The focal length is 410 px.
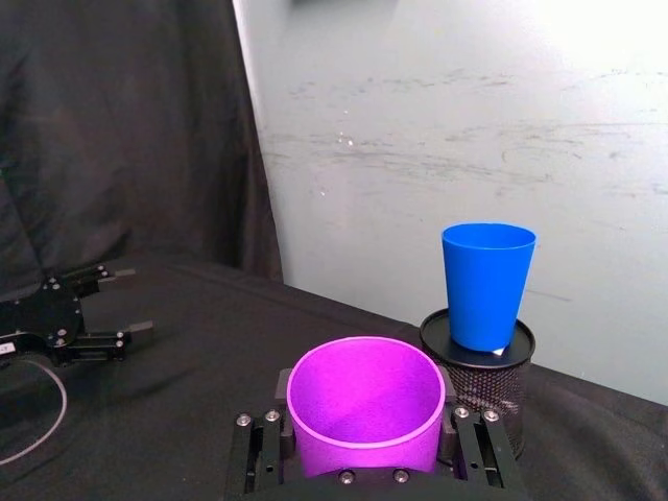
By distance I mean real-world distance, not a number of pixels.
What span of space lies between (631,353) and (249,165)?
814 mm

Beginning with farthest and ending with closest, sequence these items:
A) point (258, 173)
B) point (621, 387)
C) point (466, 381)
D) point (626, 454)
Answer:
point (258, 173)
point (621, 387)
point (626, 454)
point (466, 381)

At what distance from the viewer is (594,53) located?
20.65 inches

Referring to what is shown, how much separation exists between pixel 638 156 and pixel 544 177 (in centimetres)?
11.6

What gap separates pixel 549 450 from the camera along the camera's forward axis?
324mm

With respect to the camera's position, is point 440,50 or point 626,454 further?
point 440,50

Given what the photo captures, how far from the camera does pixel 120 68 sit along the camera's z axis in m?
0.74

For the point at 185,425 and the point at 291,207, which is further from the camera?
the point at 291,207

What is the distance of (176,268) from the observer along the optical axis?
0.74 m

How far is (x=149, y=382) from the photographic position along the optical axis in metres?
0.44

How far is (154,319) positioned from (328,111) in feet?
1.72

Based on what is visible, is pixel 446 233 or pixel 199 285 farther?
pixel 199 285

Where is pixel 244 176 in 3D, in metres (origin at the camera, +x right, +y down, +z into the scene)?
(-0.207, -0.174, 0.962)

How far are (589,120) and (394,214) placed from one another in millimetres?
361

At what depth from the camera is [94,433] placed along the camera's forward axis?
37.1 cm

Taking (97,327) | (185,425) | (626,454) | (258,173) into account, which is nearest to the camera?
(626,454)

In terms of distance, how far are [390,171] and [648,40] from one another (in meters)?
0.41

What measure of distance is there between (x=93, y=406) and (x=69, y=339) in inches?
4.67

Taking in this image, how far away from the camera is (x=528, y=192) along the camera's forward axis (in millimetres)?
631

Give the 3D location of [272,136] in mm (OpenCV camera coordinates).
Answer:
(-142, -271, 968)

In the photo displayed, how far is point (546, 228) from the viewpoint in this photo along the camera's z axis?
2.067ft

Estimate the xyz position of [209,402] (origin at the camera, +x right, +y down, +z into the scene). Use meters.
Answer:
(-0.122, 0.149, 0.404)

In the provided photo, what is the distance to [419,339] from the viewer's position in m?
0.48
